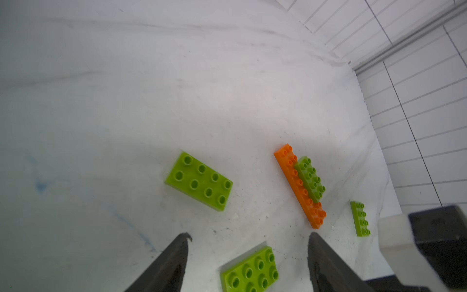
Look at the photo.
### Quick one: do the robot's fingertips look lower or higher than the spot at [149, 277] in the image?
Higher.

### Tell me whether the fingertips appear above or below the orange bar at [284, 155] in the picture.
Below.

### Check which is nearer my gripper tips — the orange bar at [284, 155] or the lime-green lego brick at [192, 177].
The lime-green lego brick.

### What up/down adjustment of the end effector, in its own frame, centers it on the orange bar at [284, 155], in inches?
Down by 1.3 in.

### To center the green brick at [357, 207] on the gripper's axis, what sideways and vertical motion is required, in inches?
Right by 9.7 in; down by 6.8 in.

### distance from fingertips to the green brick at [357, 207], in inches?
Approx. 13.9 in.

